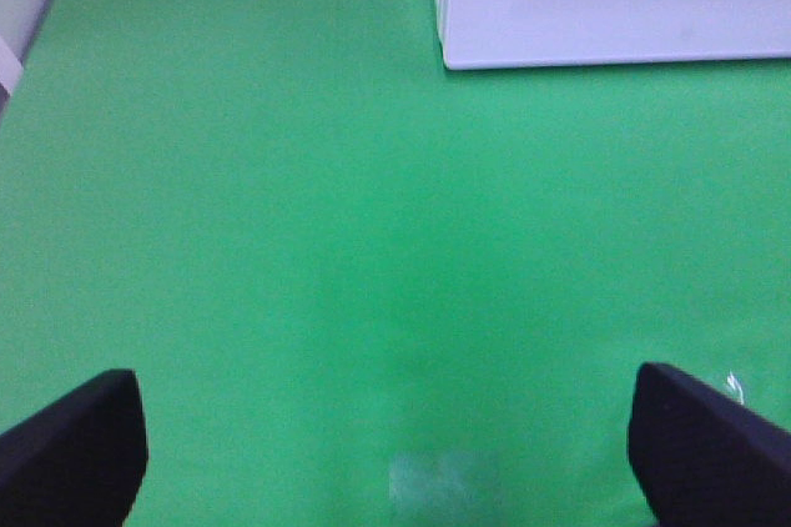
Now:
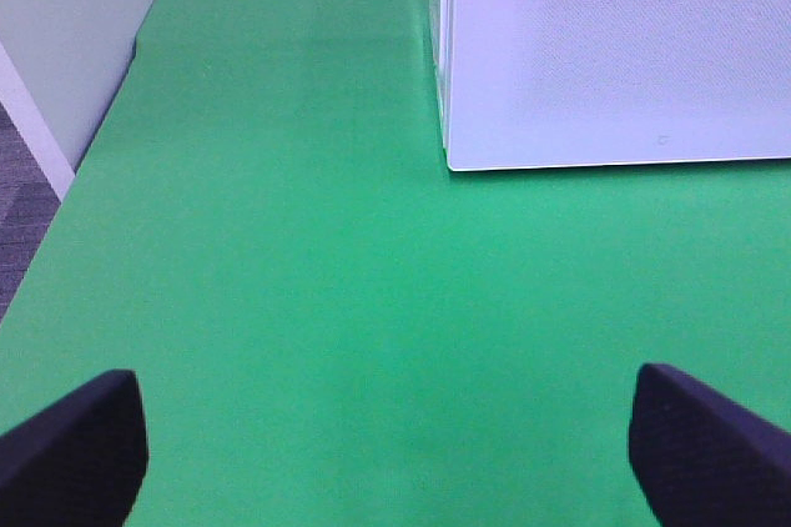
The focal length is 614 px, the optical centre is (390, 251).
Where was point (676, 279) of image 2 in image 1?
[683, 187]
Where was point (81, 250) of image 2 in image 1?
[36, 151]
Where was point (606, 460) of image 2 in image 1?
[601, 378]
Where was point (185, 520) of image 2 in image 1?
[165, 441]
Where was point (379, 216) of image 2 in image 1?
[365, 116]
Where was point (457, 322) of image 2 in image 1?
[449, 235]
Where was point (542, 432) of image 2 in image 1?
[535, 350]
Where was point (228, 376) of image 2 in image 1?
[205, 292]
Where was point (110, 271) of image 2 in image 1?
[69, 176]
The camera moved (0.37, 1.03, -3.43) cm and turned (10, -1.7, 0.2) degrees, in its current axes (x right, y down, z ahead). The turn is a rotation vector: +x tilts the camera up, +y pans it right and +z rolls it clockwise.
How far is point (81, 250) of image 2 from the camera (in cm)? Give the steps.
In image 1: (36, 151)
Lens distortion: small
Without the rotation = (36, 151) rotated by (-10, 1.7, -0.2) degrees = (64, 261)
Disparity in x = 64 − 81 = -17 px
Pixels from centre = 64 − 390 = -326 px
Depth = (focal length × move right − pixels from centre × move ahead) / disparity = (614 × 0.37 − (-326) × (-3.43)) / (-17) = (227.18 − 1118.18) / (-17) = -891 / (-17) = 52.4 cm
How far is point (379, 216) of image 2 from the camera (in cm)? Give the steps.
In image 1: (365, 116)
Lens distortion: small
Without the rotation = (365, 116) rotated by (-10, 1.7, -0.2) degrees = (383, 225)
Disparity in y = 225 − 216 = 9 px, too small to triangulate
Depth by eye ≈ 53.1 cm
